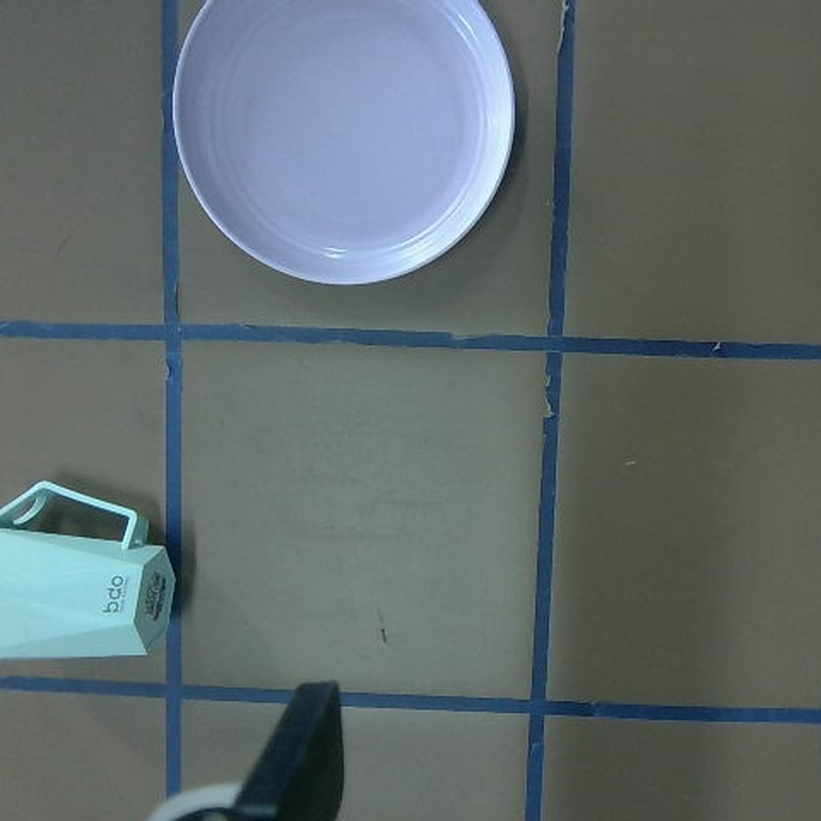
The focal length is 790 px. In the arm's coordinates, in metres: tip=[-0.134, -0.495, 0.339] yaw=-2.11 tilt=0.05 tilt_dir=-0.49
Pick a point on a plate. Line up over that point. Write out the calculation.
Plate: at (342, 137)
Going straight down, the gripper lands at: (541, 471)
Offset right in the picture ≈ -0.117 m
Offset up in the picture ≈ 0.210 m
Picture right, in the arm's axes = (cos(yaw), sin(yaw)) = (cos(-2.11), sin(-2.11)) = (-0.513, -0.858)
Picture up, in the arm's axes = (-sin(yaw), cos(yaw)) = (0.858, -0.513)
Move = offset right * picture right + offset up * picture up = -0.117 * (-0.513, -0.858) + 0.210 * (0.858, -0.513) = (0.240, -0.007) m
Goal = tip + move = (-0.134, -0.495) + (0.240, -0.007) = (0.106, -0.502) m
Distance to move = sqrt(0.240^2 + (-0.007)^2) = 0.240 m
Lined up to begin with (within 0.02 m)? 0.240 >= 0.02, so no
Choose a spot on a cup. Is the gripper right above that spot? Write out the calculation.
Cup: at (59, 599)
Going straight down, the gripper lands at: (541, 471)
Offset right in the picture ≈ -0.278 m
Offset up in the picture ≈ -0.059 m
Picture right, in the arm's axes = (cos(yaw), sin(yaw)) = (cos(-2.11), sin(-2.11)) = (-0.513, -0.858)
Picture up, in the arm's axes = (-sin(yaw), cos(yaw)) = (0.858, -0.513)
Move = offset right * picture right + offset up * picture up = -0.278 * (-0.513, -0.858) + (-0.059) * (0.858, -0.513) = (0.092, 0.269) m
Goal = tip + move = (-0.134, -0.495) + (0.092, 0.269) = (-0.042, -0.226) m
Distance to move = sqrt(0.092^2 + 0.269^2) = 0.284 m
Lined up (within 0.02 m)? 0.284 >= 0.02, so no
